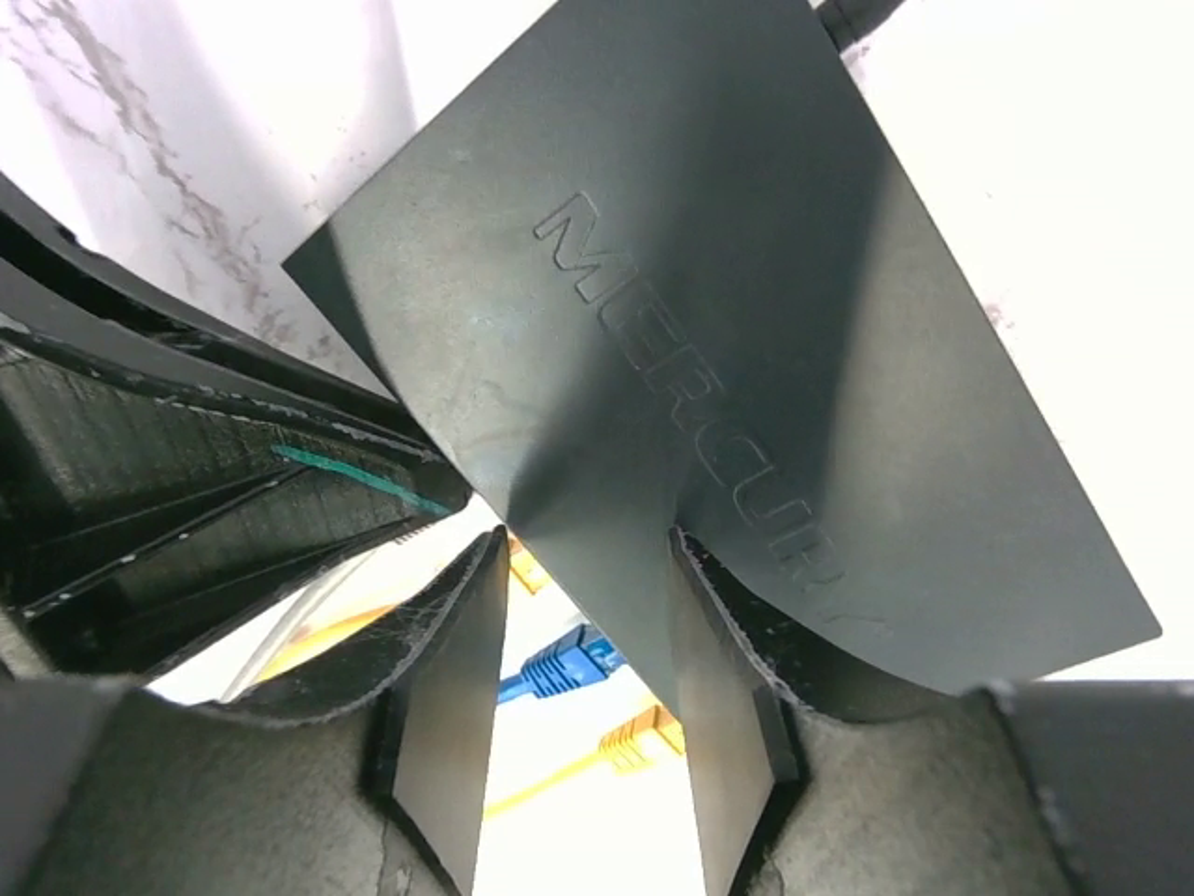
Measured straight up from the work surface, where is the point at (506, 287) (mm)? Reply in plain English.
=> Relative to the work surface, the height of the point at (506, 287) is 26 millimeters.
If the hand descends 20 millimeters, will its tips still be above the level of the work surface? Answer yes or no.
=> Yes
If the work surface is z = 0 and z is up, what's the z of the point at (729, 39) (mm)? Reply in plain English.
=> Measured up from the work surface, the point at (729, 39) is at 26 millimeters.
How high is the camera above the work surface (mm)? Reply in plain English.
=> The camera is 152 millimeters above the work surface.
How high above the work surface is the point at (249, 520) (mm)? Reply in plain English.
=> Relative to the work surface, the height of the point at (249, 520) is 55 millimeters.
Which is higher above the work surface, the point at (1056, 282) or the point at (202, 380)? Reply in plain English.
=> The one that's higher is the point at (202, 380).
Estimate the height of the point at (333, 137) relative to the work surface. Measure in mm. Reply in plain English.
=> Measured up from the work surface, the point at (333, 137) is at 0 millimeters.
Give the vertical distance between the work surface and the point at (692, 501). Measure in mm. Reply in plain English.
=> Measured up from the work surface, the point at (692, 501) is at 25 millimeters.
